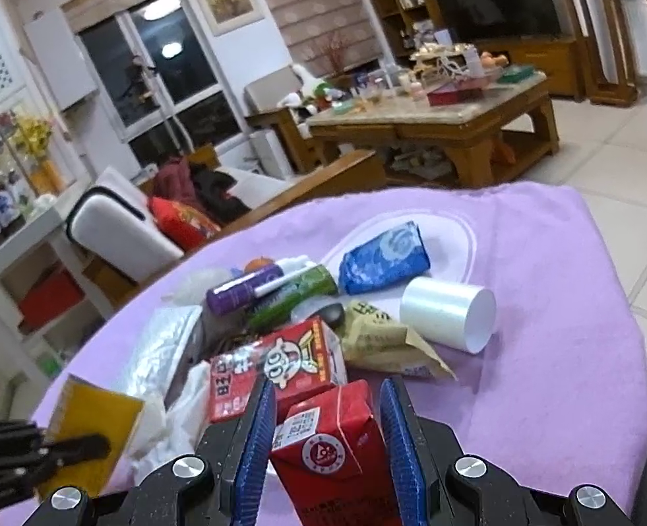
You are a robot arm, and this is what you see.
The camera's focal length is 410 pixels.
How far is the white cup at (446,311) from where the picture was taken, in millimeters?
The camera is separated from the white cup at (446,311) by 256 mm.

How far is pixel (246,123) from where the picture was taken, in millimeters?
The camera is separated from pixel (246,123) by 3646 mm.

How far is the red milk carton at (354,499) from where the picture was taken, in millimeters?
The camera is separated from the red milk carton at (354,499) by 98 mm.

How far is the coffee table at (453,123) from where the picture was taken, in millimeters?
The camera is separated from the coffee table at (453,123) by 1591 mm.

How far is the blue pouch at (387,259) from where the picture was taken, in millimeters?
The camera is separated from the blue pouch at (387,259) by 361 mm.

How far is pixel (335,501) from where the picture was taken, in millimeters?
The camera is separated from pixel (335,501) by 99 mm.

